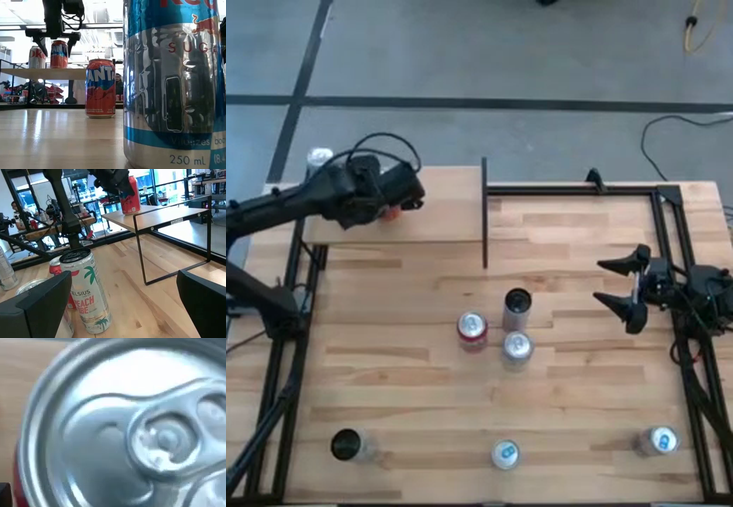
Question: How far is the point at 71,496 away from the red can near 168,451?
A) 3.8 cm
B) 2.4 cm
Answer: B

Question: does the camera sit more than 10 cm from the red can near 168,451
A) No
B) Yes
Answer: A

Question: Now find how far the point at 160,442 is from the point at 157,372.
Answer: 1.9 cm

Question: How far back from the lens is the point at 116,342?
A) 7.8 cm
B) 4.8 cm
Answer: A

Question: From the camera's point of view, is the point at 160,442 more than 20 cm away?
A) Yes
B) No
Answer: B

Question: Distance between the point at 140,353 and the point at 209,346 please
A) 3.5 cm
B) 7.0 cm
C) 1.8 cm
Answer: C

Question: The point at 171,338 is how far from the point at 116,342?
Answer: 1.4 cm

